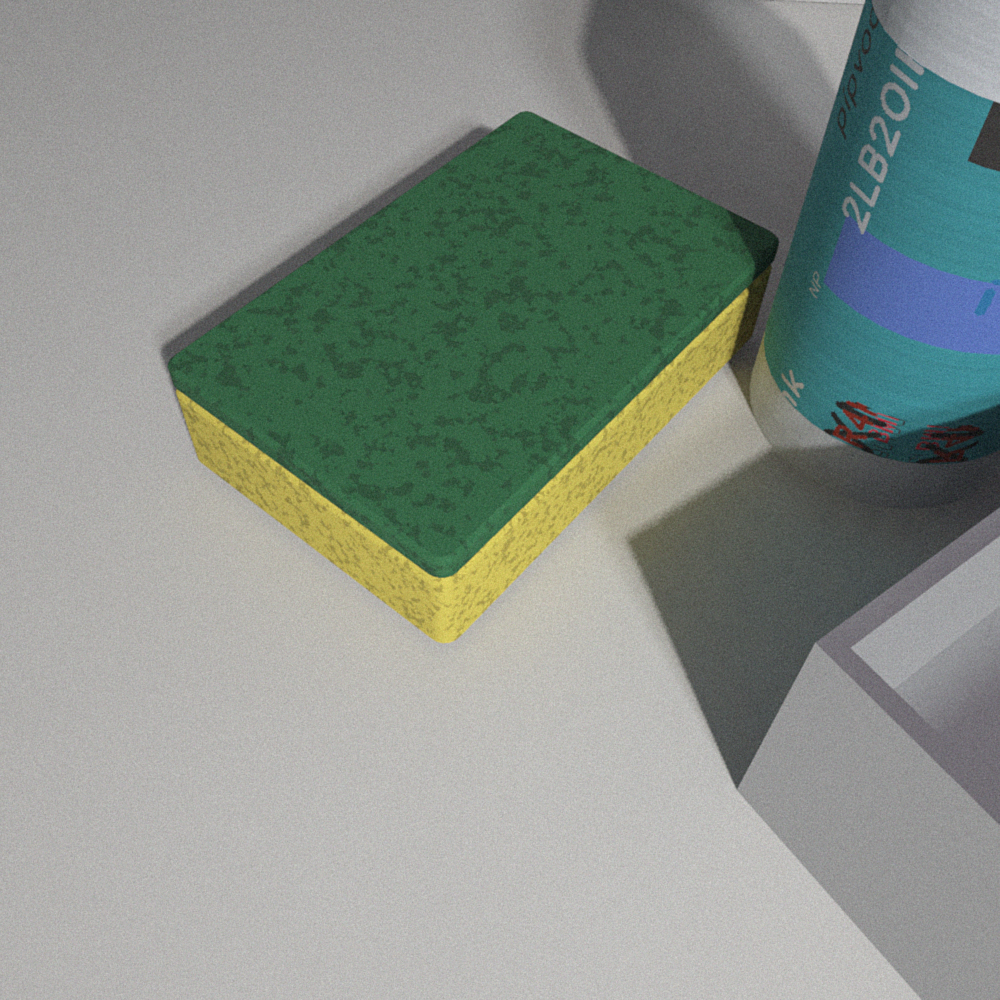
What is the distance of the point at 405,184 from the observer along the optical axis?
28.0 cm

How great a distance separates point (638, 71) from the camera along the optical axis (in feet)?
1.028

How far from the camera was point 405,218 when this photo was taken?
0.742 ft

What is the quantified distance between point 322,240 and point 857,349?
0.136 m

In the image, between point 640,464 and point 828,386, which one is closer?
point 828,386

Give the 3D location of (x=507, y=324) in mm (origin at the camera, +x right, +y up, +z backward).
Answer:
(1, 34, -208)

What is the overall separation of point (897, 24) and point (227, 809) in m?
0.163

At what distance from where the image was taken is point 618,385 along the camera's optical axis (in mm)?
199

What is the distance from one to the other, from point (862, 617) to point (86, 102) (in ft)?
0.850

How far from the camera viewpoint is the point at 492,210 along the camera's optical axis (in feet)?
0.749

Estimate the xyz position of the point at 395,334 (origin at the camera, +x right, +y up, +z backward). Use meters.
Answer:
(-0.020, 0.032, -0.206)

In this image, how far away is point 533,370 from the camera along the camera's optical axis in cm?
20.1

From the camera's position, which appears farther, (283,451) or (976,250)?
(283,451)

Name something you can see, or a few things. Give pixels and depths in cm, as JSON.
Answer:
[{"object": "sponge", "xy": [474, 364], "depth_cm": 20.2}]

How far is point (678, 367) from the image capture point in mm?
215

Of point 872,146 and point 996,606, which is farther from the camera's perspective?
point 996,606

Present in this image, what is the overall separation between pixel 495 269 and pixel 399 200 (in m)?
0.030

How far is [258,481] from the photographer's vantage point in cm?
20.6
